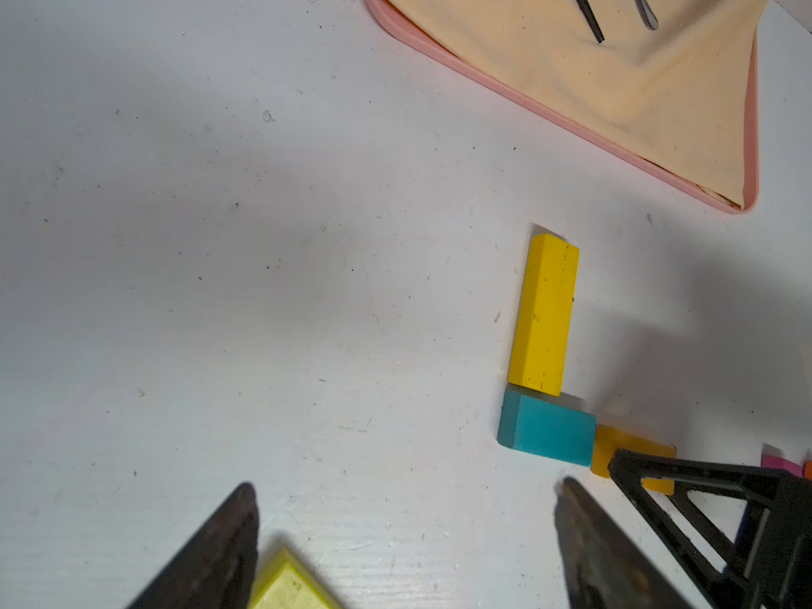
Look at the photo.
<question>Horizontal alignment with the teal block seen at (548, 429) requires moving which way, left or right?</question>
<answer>right</answer>
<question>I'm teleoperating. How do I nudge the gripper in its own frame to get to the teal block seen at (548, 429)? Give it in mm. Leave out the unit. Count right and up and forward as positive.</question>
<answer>84, -97, 108</answer>
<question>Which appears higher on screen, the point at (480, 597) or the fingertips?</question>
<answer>the fingertips</answer>
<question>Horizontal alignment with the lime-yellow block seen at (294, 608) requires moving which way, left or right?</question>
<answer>left</answer>
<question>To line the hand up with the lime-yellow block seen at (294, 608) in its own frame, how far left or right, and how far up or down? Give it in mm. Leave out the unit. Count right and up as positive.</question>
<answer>-46, -113</answer>
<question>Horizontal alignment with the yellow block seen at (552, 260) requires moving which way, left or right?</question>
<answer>right</answer>
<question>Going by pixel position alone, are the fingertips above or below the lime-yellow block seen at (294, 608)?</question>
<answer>above</answer>
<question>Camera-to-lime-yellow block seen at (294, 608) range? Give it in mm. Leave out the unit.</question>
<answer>174</answer>
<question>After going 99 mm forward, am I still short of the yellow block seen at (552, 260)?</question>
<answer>yes</answer>
